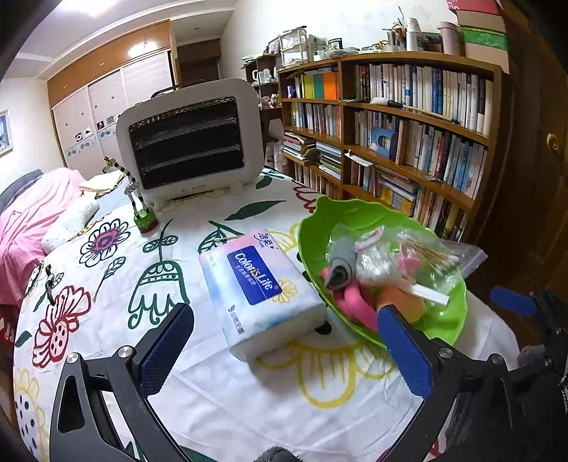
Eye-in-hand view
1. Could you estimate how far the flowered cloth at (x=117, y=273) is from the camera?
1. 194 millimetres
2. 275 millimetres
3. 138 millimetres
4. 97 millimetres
2
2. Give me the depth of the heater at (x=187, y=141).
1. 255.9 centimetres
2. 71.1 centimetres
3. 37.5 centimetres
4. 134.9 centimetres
3
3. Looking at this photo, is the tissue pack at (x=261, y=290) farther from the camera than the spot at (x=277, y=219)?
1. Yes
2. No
2
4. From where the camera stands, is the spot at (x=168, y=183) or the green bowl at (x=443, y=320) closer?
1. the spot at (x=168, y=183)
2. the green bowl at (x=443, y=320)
2
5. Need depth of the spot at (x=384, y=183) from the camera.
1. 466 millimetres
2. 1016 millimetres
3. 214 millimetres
2
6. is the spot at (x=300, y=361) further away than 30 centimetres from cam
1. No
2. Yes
1
